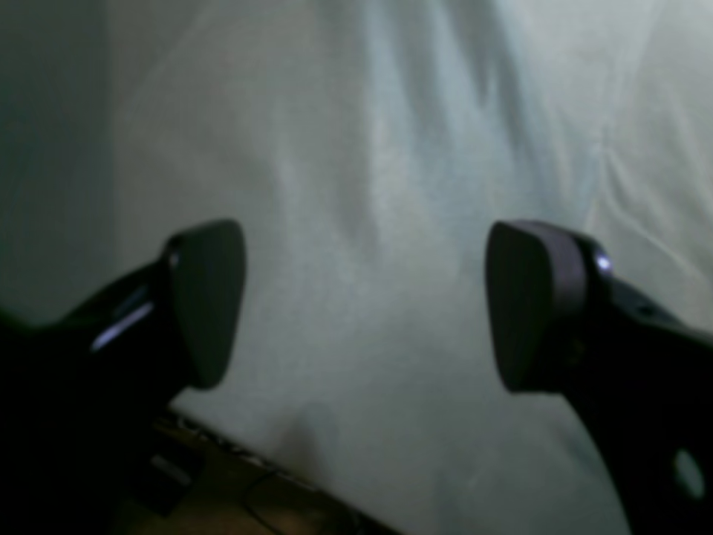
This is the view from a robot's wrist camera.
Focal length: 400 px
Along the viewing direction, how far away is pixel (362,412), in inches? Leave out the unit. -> 7.4
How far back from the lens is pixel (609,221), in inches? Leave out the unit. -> 9.1
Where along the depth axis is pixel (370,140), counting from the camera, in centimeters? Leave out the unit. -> 21.9
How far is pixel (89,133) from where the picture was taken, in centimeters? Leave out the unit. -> 19.9
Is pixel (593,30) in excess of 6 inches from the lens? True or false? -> True
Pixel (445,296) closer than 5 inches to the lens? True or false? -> False
